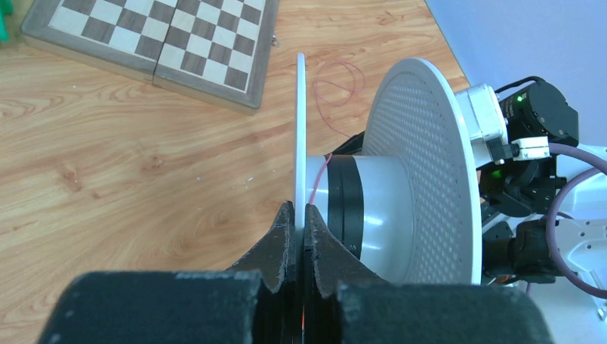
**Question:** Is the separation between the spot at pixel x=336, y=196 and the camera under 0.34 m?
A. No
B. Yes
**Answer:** B

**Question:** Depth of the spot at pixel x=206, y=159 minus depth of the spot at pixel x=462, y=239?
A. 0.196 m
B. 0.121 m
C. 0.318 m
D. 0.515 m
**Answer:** C

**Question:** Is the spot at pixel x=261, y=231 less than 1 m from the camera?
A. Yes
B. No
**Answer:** A

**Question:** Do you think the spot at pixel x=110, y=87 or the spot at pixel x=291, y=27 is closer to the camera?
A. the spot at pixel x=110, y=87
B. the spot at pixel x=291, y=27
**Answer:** A

